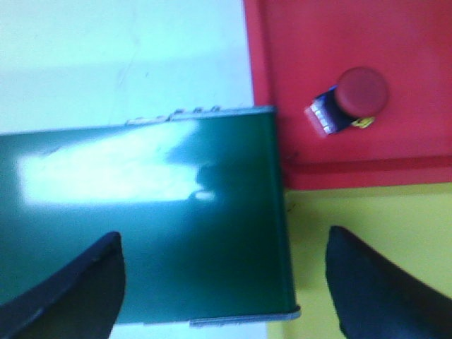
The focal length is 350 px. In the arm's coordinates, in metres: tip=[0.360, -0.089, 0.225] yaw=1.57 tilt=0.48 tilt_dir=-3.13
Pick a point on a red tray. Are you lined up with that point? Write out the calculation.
Red tray: pixel (305, 42)
Spot straight below the gripper: (233, 227)
Offset right in the picture ≈ 0.075 m
Offset up in the picture ≈ 0.170 m
Picture right, in the arm's axes = (cos(yaw), sin(yaw)) = (cos(1.57), sin(1.57)) = (0.001, 1.000)
Picture up, in the arm's axes = (-sin(yaw), cos(yaw)) = (-1.000, 0.001)
Move = offset right · picture right + offset up · picture up = 0.075 · (0.001, 1.000) + 0.170 · (-1.000, 0.001) = (-0.170, 0.075) m
Target = tip + move = (0.360, -0.089) + (-0.170, 0.075) = (0.190, -0.014) m
Distance to move = √((-0.170)² + 0.075²) = 0.186 m
Lined up (within 0.02 m)? 0.186 ≥ 0.02, so no
